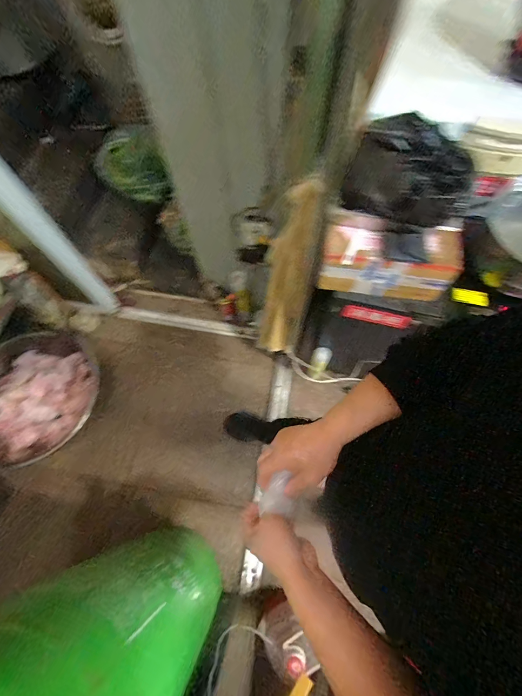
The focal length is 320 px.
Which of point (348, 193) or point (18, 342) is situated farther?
point (18, 342)

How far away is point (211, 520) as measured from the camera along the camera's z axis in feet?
4.190

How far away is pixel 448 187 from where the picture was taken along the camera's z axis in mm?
686

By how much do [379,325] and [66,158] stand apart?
1.401 meters

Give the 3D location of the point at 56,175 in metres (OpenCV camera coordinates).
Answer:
(-0.855, -0.719, 1.336)

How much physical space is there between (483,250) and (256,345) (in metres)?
0.966

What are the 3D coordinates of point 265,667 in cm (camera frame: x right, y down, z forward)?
(1.2, 80.4, 80.4)

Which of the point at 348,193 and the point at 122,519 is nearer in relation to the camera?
the point at 348,193

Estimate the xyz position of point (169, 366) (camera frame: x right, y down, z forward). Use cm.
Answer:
(-43.9, 8.7, 153.4)

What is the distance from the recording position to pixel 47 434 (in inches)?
52.90

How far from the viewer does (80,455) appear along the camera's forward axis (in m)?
1.361

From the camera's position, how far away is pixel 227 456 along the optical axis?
1378mm

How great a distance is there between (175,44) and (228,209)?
0.418m

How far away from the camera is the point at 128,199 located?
144.2 cm

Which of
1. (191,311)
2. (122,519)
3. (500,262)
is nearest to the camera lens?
(500,262)

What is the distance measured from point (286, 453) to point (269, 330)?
0.843 metres

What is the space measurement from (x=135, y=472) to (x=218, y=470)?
1.146 ft

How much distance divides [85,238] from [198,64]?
104.2 cm

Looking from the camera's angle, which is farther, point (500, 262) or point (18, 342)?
point (18, 342)

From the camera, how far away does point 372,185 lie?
0.720 meters

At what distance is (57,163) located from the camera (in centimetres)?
130.9

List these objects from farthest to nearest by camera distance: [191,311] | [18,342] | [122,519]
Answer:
[191,311] → [18,342] → [122,519]

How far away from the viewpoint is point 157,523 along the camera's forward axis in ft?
4.166
